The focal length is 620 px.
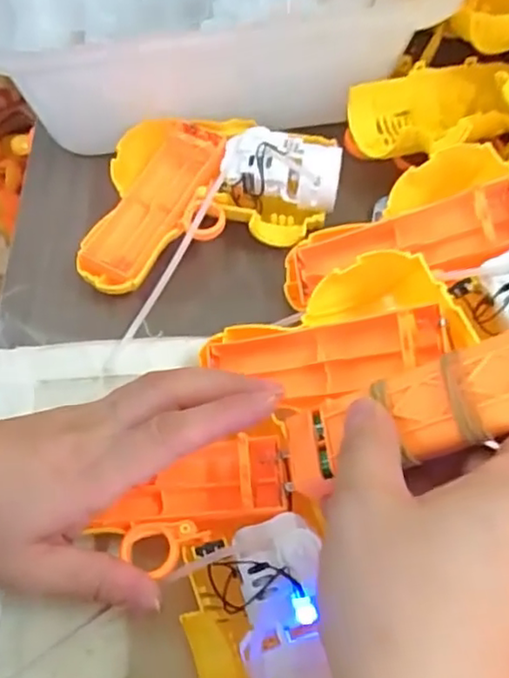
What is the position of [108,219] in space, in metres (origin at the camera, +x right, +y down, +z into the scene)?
(-0.087, -0.069, 0.366)

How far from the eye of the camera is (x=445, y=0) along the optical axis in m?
0.368

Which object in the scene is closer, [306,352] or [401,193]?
[306,352]

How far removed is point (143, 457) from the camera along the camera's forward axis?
22.2cm

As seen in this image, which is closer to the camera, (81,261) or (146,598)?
(146,598)

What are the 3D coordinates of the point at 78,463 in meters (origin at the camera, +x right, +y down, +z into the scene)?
(-0.066, 0.047, 0.223)

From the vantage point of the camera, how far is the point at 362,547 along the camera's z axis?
0.527 feet

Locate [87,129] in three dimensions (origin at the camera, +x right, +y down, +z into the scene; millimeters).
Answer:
(-110, -134, 411)

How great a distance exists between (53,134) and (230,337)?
0.215 m

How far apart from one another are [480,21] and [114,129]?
231 mm

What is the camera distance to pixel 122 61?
35.2 cm

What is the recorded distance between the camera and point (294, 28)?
0.348 metres

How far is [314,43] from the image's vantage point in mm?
363

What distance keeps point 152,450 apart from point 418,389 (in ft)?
0.316

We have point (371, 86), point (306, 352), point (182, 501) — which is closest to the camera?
point (182, 501)

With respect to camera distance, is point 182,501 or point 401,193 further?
point 401,193

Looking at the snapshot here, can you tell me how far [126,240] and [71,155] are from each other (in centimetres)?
11.5

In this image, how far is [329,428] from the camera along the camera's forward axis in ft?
0.770

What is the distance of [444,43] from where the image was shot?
474 millimetres

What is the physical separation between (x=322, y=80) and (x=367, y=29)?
41 mm

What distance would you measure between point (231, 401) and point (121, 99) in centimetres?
23.6

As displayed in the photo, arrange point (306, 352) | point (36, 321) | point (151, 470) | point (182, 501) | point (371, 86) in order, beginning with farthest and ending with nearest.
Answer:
point (371, 86), point (36, 321), point (306, 352), point (182, 501), point (151, 470)

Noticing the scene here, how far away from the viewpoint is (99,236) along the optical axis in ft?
1.183
